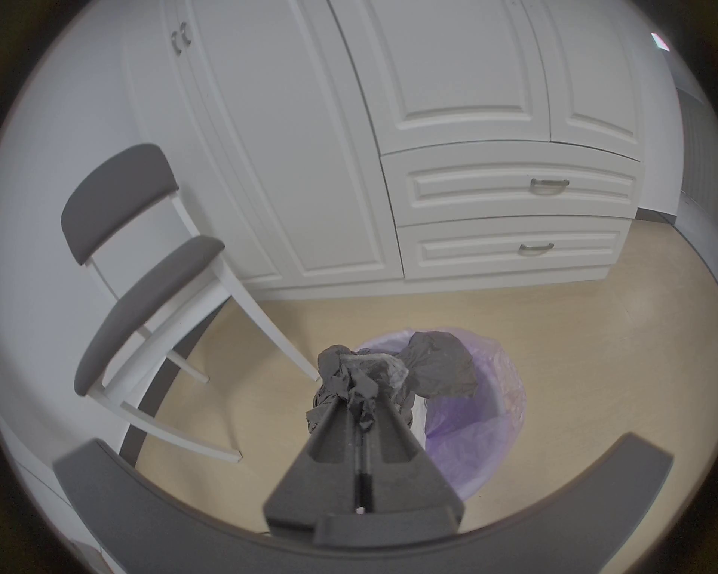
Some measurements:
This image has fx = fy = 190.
- Which is the more distant of the surface at (x=395, y=262) and the surface at (x=372, y=176)?
- That's the surface at (x=395, y=262).
- Which is the more distant of the surface at (x=417, y=146) and the surface at (x=222, y=200)?
- That's the surface at (x=222, y=200).
- Work out how far the surface at (x=204, y=412) is from the camera's viewpoint.
- That's 49.1 cm.
- So how far away from us is the surface at (x=518, y=272) in this picture?
- Close to 50.0 cm.
- depth from camera for the surface at (x=279, y=250)
- That's 63.1 cm.
- Q: distance between the surface at (x=518, y=272) and the surface at (x=372, y=176)?
- 52.0 cm
